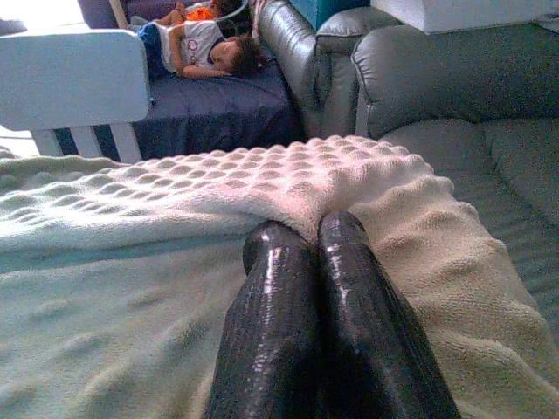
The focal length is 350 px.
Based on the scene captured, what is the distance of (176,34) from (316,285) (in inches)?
62.08

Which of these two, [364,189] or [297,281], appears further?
[364,189]

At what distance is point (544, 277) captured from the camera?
488mm

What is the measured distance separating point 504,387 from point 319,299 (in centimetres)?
4.4

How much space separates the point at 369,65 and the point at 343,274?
0.767 meters

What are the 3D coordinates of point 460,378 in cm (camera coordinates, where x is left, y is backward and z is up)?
(-4.0, -7.9, -3.8)

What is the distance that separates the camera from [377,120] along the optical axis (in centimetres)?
73.9

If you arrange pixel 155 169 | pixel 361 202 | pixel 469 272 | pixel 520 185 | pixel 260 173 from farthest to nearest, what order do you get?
pixel 520 185, pixel 155 169, pixel 260 173, pixel 361 202, pixel 469 272

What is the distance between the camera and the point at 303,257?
75 mm

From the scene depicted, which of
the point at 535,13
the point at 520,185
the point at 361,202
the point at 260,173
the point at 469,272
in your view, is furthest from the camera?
the point at 535,13

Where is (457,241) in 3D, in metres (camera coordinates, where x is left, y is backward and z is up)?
(-0.056, -0.112, -0.011)

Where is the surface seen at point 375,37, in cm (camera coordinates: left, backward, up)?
(-21.3, -78.7, 37.8)

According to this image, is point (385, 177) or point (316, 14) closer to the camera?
point (385, 177)

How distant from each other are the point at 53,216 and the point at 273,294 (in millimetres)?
103

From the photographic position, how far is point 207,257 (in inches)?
4.25

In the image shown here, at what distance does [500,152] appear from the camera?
707mm

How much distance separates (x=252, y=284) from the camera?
0.068 m

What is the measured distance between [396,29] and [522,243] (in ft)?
1.730

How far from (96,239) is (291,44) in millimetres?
1248

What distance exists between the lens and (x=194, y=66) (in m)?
1.450

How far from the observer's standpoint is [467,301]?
9.0 centimetres

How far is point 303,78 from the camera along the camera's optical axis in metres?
1.111
